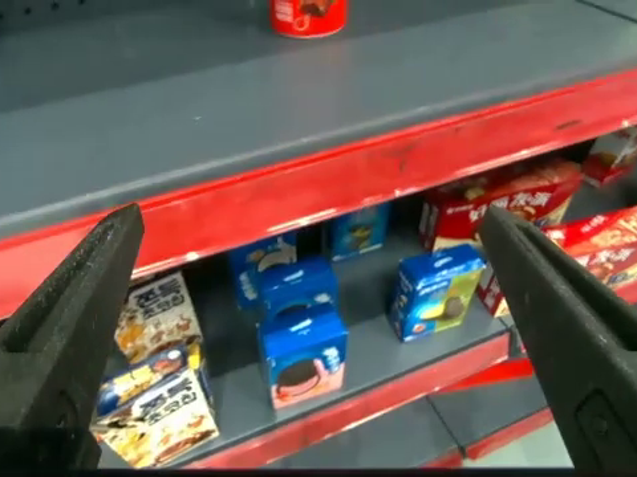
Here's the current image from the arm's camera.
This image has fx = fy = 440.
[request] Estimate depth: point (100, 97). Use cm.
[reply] 28.9
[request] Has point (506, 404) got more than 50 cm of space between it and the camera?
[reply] Yes
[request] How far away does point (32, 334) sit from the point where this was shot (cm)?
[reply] 7.9
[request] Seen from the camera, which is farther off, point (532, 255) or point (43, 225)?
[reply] point (43, 225)
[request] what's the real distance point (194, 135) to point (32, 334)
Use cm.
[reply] 19.6
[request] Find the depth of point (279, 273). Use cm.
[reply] 54.6
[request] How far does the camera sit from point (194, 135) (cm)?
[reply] 25.7
